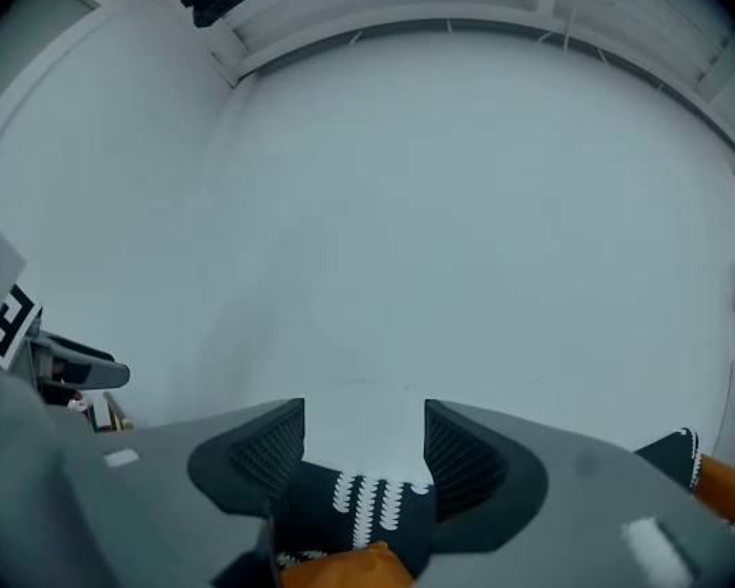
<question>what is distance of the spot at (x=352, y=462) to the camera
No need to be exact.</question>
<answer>47 cm</answer>
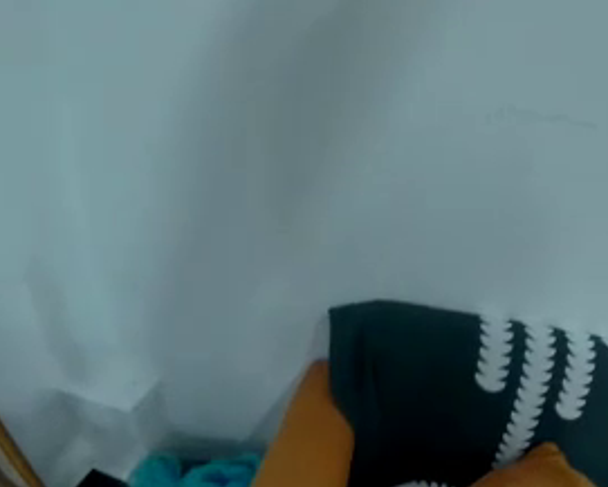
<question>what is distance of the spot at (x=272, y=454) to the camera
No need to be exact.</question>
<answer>34 cm</answer>
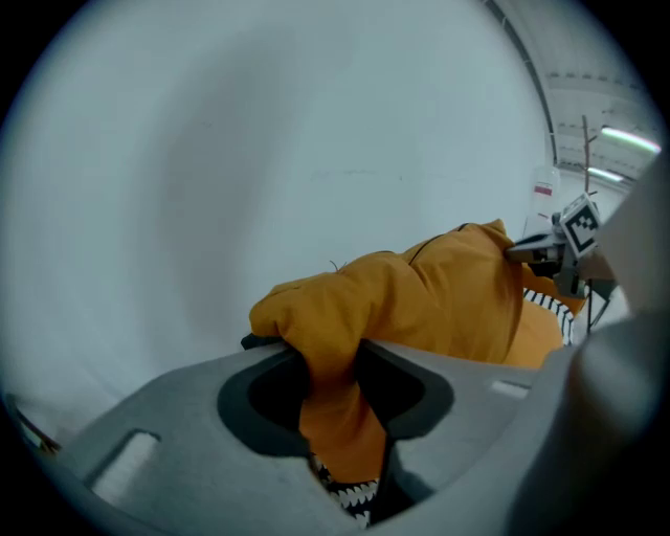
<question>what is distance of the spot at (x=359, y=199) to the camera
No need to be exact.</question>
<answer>29 cm</answer>
